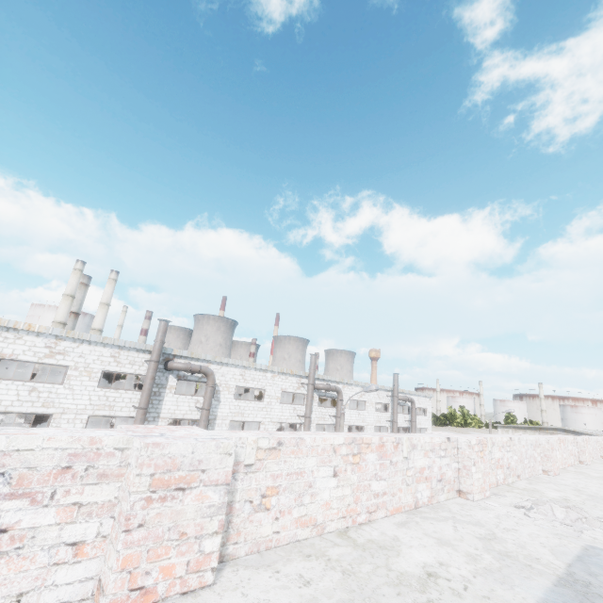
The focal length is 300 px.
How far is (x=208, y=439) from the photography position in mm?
2035

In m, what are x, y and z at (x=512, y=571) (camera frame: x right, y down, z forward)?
(1.68, 2.15, 2.41)

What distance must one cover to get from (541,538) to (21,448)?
181 inches

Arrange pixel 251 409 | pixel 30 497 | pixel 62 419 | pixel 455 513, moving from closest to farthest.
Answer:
pixel 30 497
pixel 455 513
pixel 62 419
pixel 251 409

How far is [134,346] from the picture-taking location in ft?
62.3

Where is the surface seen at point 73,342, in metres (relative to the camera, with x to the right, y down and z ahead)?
(-13.03, 2.35, 17.27)

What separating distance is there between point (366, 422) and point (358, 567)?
109ft

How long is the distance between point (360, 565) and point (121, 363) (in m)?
20.2

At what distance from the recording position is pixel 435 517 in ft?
11.2

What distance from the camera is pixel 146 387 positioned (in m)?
18.2

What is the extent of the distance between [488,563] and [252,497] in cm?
204

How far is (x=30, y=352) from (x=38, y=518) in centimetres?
1956

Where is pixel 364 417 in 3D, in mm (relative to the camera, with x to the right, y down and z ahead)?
(6773, 12579, 32594)

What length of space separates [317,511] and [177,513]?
1.40 metres

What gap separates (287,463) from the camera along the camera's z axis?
2.54 meters

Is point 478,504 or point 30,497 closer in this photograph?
point 30,497

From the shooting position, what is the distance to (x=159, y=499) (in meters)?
1.71

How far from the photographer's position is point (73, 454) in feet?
5.40

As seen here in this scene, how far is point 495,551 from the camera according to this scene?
2.72 meters

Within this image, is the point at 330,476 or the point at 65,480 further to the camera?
the point at 330,476

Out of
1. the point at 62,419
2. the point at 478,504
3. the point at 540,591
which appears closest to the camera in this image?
the point at 540,591

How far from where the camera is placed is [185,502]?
5.88 ft

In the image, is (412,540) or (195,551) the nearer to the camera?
(195,551)
